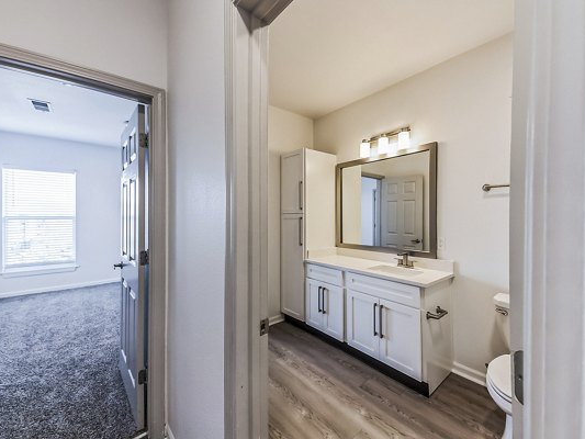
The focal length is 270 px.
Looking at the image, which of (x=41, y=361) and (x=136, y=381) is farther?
(x=41, y=361)

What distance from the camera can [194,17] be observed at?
4.21 feet

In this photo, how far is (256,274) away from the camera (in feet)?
3.23

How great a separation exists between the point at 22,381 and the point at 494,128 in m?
4.16

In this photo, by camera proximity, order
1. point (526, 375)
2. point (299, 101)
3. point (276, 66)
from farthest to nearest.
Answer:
point (299, 101) > point (276, 66) > point (526, 375)

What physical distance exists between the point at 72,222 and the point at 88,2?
4.56 meters

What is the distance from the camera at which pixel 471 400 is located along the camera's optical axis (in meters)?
1.86

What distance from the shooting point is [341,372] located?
7.28 ft

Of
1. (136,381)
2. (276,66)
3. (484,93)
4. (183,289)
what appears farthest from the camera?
(276,66)

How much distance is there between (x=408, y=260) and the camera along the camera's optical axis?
249 cm

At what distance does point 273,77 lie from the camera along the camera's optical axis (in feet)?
8.46

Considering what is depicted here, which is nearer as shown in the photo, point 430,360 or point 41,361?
point 430,360

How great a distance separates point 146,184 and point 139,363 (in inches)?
42.5

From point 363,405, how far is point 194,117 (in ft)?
6.78

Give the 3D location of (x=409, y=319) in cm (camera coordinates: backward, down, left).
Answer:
(-198, 75, -88)

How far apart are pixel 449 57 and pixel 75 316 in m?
5.03

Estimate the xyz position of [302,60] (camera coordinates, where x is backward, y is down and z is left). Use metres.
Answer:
(-2.30, -1.35, -0.09)

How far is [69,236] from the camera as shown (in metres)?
4.85

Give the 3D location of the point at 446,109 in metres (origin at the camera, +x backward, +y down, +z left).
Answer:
(-2.24, -0.94, -1.31)

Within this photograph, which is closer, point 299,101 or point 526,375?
point 526,375

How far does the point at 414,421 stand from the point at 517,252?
1.87 m

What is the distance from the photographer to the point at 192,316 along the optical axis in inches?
51.3

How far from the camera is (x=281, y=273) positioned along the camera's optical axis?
3.37m
